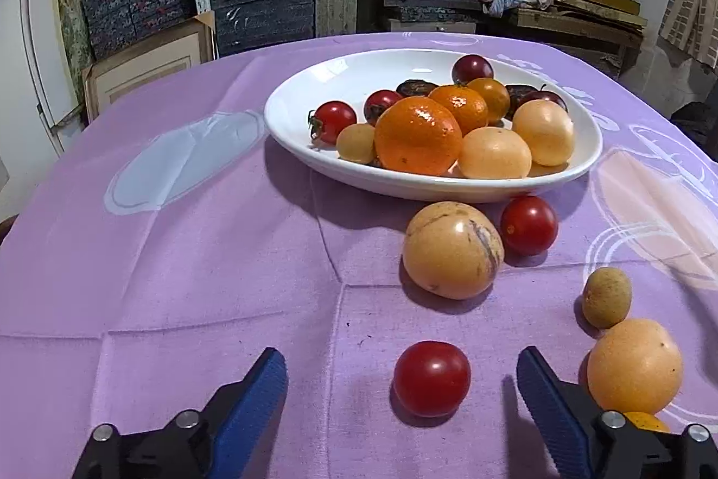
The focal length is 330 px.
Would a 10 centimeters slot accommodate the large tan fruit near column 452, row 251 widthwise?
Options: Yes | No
Yes
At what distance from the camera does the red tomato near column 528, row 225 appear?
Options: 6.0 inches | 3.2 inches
6.0 inches
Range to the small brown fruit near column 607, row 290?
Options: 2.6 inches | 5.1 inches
5.1 inches
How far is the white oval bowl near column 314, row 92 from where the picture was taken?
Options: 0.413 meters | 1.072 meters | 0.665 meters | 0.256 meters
0.256 meters
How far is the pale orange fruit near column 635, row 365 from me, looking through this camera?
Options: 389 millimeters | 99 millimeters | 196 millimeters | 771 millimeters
99 millimeters
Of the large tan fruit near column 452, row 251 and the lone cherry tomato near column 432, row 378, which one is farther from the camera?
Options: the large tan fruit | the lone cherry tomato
the large tan fruit
